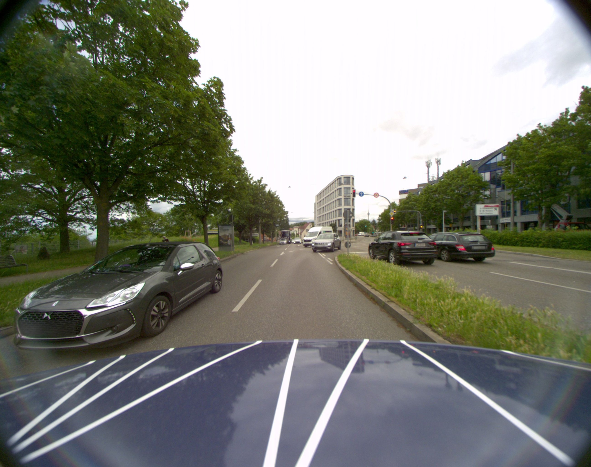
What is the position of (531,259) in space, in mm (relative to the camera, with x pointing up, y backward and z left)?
(-1259, -11249, -12735)

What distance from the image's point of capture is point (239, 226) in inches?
1572

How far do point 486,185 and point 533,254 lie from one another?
3280cm

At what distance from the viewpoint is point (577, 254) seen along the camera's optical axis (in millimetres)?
12056

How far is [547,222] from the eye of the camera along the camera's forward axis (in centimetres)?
2740

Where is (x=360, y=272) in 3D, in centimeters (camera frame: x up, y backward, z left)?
(-132, -741, -229)

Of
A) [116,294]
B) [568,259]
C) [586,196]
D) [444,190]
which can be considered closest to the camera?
[116,294]

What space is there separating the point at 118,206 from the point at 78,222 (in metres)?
10.7

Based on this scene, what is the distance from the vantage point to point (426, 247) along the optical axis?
28.8 feet

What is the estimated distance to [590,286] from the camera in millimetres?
5880

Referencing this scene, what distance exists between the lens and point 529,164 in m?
23.5

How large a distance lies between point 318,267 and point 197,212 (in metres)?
8.24

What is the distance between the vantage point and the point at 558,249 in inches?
604

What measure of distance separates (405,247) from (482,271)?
2.93 meters

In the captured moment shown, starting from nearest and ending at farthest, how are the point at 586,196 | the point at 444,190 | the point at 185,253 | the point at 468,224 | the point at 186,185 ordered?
the point at 185,253 < the point at 186,185 < the point at 586,196 < the point at 444,190 < the point at 468,224

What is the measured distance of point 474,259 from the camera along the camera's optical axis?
9.19 m

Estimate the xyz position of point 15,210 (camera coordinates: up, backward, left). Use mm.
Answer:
(1122, -9219, 12507)

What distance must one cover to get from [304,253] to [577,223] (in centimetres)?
3006

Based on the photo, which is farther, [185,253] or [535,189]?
[535,189]

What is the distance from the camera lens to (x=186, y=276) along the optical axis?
3.99m

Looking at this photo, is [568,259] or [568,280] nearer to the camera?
[568,280]

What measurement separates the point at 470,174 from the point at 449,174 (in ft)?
16.6

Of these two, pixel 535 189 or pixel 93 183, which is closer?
pixel 93 183
